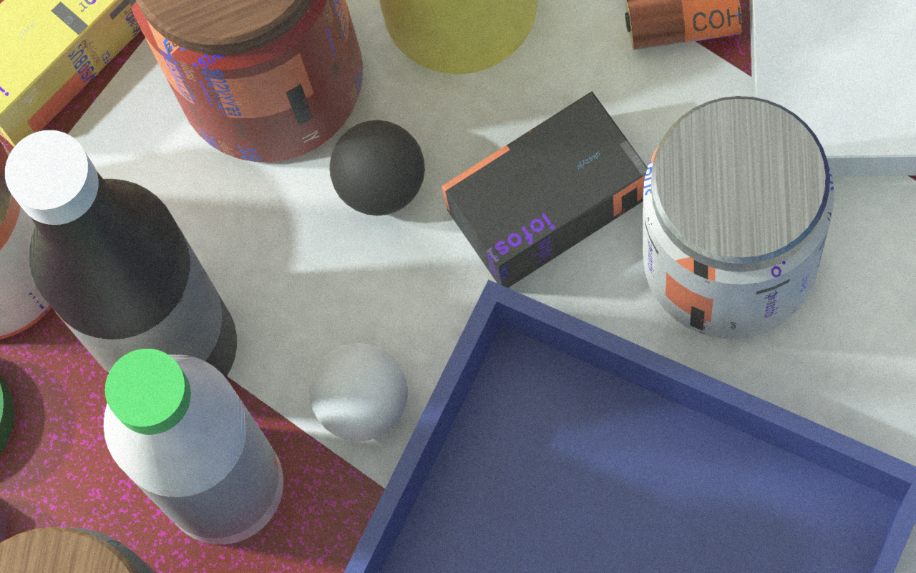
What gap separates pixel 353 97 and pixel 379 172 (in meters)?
0.055

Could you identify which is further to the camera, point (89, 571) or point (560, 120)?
point (560, 120)

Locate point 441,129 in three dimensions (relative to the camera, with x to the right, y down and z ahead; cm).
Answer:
(-0.7, -7.2, 105.9)

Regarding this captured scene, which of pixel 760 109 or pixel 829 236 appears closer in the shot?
pixel 760 109

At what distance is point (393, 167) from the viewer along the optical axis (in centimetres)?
101.3

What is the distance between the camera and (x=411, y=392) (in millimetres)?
1024

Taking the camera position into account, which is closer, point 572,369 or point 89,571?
point 89,571

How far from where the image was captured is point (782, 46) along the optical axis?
103.1 cm

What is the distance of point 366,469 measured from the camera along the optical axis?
101.5cm

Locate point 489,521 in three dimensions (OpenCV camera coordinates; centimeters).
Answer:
(1.4, 10.2, 100.1)

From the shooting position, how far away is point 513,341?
3.360 ft

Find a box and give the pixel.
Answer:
[547,190]

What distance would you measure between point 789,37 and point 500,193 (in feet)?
0.491

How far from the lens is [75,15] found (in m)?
1.044

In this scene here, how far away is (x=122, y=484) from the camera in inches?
40.24

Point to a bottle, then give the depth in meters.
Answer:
[114, 259], 0.872 meters

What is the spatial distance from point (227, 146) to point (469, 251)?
12.0 cm

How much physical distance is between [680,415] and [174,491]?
23.5 cm

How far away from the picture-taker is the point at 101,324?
0.899m
